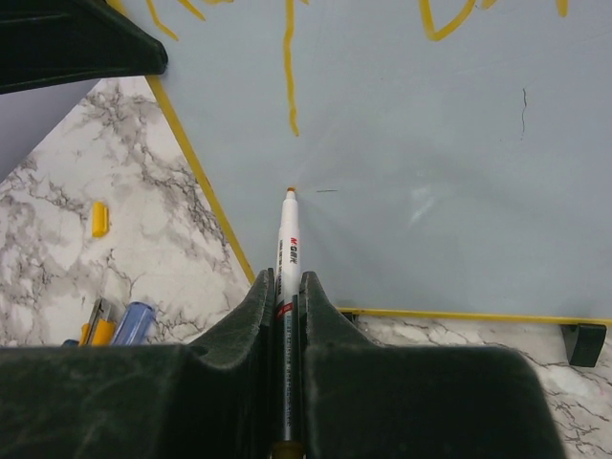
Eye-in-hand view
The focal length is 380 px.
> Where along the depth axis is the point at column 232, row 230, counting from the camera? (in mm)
229 mm
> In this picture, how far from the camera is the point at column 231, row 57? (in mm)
154 mm
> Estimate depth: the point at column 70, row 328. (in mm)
354 mm
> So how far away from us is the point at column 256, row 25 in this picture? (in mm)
144 mm
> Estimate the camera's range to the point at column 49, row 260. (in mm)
401 mm
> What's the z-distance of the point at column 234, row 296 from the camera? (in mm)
315 mm
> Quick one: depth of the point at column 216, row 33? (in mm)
149 mm
